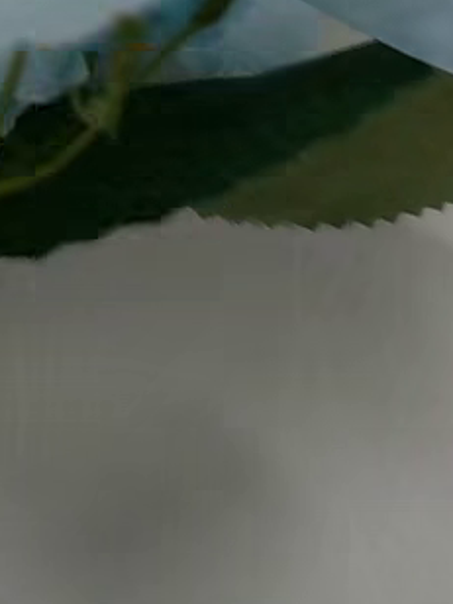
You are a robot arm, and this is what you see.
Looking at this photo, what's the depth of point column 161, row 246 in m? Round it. 0.15 metres
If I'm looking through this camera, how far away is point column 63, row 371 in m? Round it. 0.15 metres
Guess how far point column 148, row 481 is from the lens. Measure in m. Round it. 0.15 metres
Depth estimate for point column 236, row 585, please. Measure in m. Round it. 0.15 metres
